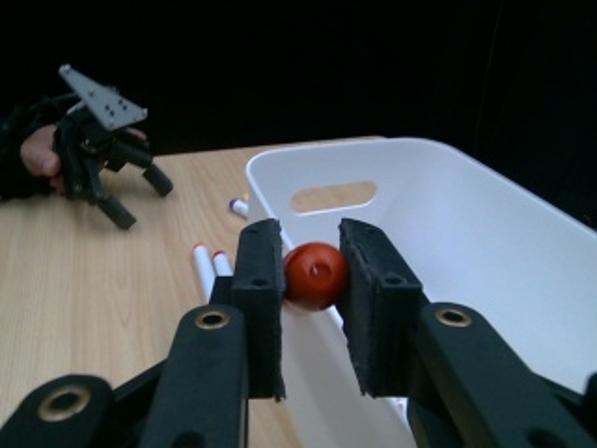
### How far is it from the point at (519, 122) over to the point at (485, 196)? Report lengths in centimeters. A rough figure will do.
133 centimetres

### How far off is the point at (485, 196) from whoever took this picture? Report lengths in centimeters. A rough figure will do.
32 centimetres

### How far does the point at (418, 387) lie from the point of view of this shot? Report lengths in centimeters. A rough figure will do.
7 centimetres

